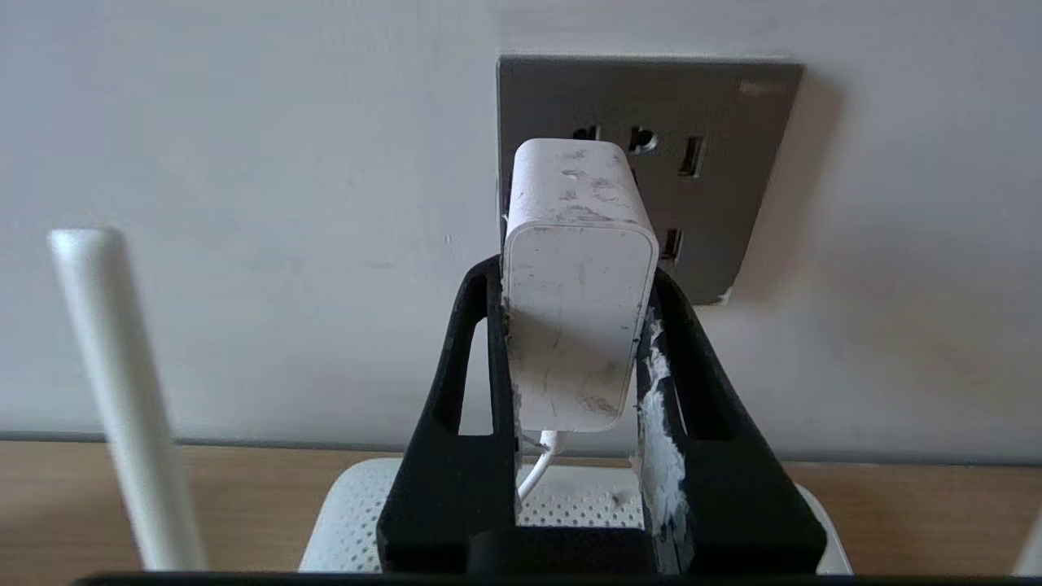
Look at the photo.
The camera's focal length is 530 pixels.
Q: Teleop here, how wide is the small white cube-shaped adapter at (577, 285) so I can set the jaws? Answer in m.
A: Roughly 0.031 m.
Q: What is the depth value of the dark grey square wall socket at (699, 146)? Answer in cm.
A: Roughly 17.7 cm.
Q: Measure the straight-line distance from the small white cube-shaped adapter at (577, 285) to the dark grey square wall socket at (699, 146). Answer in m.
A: Roughly 0.096 m.
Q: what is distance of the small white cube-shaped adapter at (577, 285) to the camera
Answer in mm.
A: Roughly 110 mm.
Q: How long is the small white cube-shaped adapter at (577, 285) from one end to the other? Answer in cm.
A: Roughly 7.3 cm.
